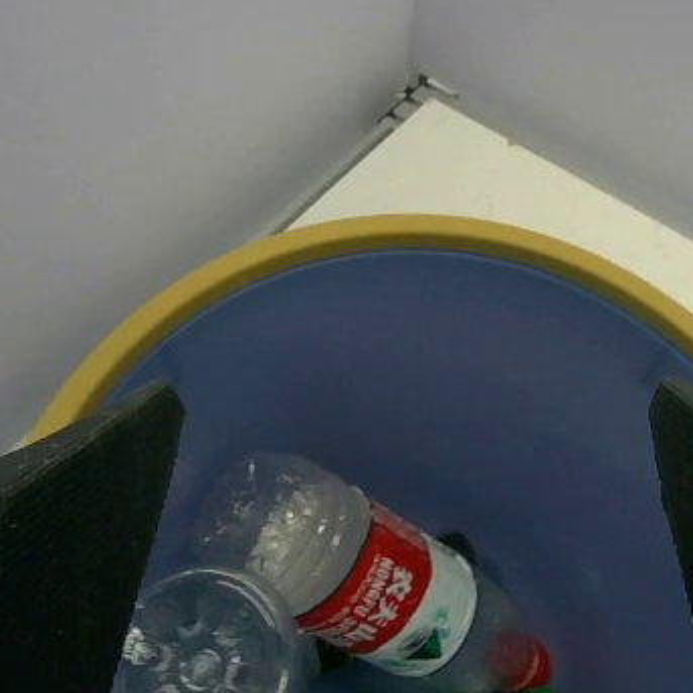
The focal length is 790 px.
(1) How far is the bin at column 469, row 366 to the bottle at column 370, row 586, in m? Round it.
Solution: 0.10 m
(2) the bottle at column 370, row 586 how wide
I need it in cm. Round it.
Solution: 6 cm
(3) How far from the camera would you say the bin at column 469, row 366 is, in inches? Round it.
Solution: 14 in
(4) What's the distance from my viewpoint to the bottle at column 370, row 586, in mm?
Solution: 318 mm
